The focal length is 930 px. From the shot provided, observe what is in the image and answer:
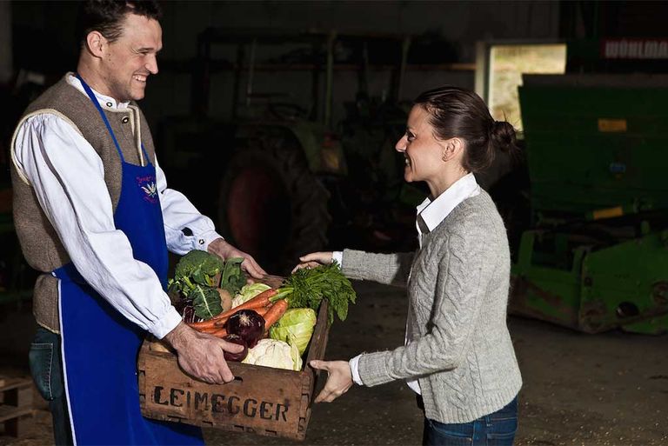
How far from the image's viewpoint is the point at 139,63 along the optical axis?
2.58 m

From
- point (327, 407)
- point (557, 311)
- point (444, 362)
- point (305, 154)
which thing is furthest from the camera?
point (305, 154)

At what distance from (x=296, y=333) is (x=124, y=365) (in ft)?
1.72

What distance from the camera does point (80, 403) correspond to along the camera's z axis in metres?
2.57

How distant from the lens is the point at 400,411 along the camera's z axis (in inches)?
193

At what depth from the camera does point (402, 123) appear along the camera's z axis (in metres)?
8.45

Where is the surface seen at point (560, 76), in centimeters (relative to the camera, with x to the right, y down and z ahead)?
(166, -108, 679)

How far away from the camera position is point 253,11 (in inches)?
481

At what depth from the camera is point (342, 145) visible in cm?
832

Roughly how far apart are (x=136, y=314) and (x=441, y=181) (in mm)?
891

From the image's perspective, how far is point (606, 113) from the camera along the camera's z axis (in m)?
6.64

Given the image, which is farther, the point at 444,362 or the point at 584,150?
the point at 584,150

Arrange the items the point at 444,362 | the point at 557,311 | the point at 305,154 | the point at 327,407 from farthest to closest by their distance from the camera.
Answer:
the point at 305,154 > the point at 557,311 > the point at 327,407 > the point at 444,362

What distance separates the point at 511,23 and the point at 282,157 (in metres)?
4.11

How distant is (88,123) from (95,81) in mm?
154

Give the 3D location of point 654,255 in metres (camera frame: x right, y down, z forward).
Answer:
(2.08, 0.21, 6.02)

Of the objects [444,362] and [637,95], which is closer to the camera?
[444,362]

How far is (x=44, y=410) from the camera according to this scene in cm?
485

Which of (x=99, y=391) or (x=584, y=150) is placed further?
(x=584, y=150)

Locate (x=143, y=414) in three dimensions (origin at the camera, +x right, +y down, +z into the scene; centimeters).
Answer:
(-53, 53, 257)

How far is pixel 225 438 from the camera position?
4.55m

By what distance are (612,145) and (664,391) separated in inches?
85.2

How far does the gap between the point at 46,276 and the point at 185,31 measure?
10.6 metres
